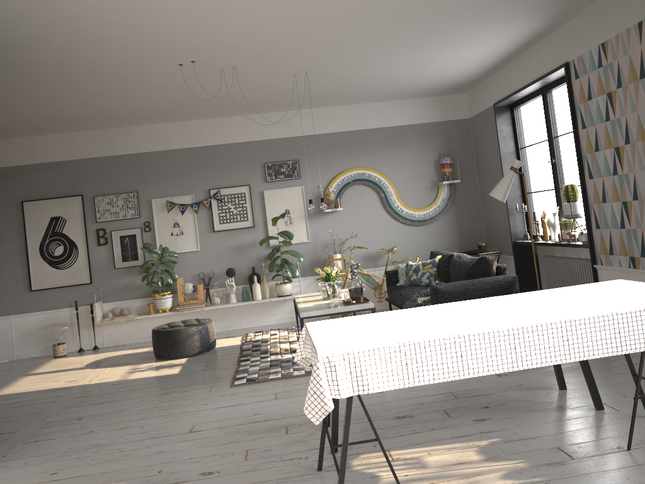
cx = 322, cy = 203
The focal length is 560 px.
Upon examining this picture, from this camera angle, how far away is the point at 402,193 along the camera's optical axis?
26.8ft

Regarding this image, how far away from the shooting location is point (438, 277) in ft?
22.5

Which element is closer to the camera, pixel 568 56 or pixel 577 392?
pixel 577 392

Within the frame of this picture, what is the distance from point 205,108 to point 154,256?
6.69 feet

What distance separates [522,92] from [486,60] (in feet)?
1.92

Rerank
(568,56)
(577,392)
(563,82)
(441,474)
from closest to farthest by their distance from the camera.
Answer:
(441,474) < (577,392) < (568,56) < (563,82)

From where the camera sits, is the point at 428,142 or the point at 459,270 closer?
the point at 459,270

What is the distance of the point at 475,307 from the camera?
2918 mm

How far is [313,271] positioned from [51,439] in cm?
442

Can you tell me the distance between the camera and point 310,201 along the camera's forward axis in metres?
6.10

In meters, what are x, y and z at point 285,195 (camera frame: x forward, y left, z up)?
(7.98, 0.54, 0.12)

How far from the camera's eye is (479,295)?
5384 millimetres

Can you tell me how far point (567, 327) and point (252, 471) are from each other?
1.87 metres

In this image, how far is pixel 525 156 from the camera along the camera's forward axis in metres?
7.34

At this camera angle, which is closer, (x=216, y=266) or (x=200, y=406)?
(x=200, y=406)

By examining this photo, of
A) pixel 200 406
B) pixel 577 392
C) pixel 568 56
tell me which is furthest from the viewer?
pixel 568 56

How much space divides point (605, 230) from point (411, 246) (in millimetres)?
3187

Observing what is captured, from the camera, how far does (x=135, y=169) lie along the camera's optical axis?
782 centimetres

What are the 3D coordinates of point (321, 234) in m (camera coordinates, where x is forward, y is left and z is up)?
(8.02, 0.01, -0.43)

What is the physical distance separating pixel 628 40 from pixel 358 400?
3.66 meters

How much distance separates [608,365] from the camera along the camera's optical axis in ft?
13.8

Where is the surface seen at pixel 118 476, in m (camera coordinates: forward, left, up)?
(3.24, 1.18, -1.58)

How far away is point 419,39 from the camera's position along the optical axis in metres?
5.47
